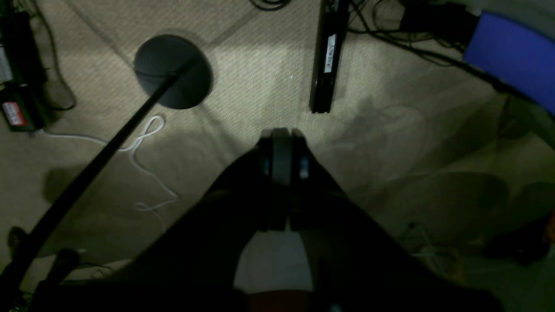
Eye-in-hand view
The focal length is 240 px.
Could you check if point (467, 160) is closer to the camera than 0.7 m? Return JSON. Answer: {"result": true}
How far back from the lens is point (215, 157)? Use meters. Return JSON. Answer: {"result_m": 0.385}
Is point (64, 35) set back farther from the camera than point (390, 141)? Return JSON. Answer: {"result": false}
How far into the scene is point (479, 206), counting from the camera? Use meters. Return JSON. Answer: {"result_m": 0.473}
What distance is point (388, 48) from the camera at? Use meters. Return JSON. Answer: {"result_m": 0.300}
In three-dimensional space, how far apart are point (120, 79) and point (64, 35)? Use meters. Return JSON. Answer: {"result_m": 0.071}
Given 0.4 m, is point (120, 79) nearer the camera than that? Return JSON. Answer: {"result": true}
